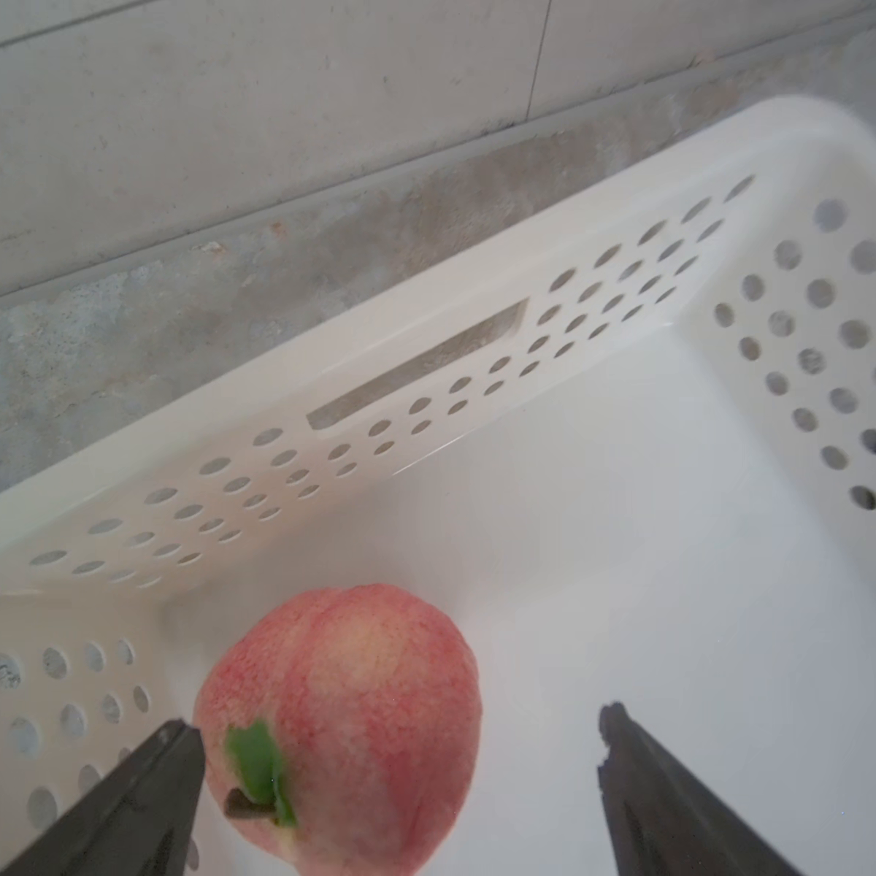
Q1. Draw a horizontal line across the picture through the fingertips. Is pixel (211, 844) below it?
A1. Yes.

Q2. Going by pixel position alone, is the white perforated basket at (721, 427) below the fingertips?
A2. No.

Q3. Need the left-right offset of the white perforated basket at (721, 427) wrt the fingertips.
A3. Right: 11.4 centimetres.

